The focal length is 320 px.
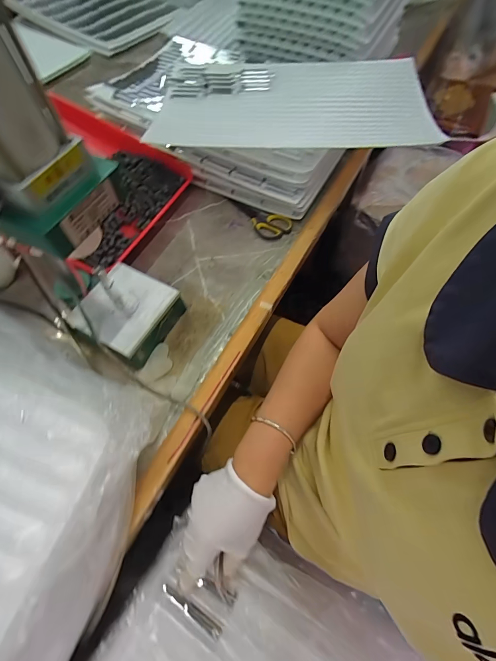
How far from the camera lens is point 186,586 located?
0.346 meters

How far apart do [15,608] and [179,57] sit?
979 millimetres

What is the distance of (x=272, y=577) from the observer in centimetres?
39.4

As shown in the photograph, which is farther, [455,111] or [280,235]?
[455,111]

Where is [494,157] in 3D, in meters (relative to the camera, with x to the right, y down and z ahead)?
(0.157, -0.110, 0.201)

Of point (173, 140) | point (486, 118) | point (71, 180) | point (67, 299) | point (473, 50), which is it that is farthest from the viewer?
point (473, 50)

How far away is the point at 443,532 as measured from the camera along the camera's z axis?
0.188 meters

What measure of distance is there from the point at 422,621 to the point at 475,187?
0.293 meters

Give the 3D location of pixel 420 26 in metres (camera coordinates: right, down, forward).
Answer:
(0.586, -1.034, 1.077)

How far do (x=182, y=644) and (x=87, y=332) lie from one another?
1.297 feet

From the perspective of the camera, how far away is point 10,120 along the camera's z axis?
0.220 metres

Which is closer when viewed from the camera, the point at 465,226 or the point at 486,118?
the point at 465,226

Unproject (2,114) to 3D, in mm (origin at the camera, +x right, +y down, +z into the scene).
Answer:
(-167, -147, 215)

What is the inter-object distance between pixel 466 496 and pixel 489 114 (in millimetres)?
1488

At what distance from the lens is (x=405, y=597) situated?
0.228 m

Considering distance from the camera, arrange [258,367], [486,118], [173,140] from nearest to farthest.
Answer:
[258,367]
[173,140]
[486,118]

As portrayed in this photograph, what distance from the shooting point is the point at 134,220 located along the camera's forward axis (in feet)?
1.967

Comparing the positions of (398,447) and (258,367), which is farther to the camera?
(258,367)

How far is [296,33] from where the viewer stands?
0.722m

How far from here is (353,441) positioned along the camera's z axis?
0.282 metres

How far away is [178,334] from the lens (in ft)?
1.646

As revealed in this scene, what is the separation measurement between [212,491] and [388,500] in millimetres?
195
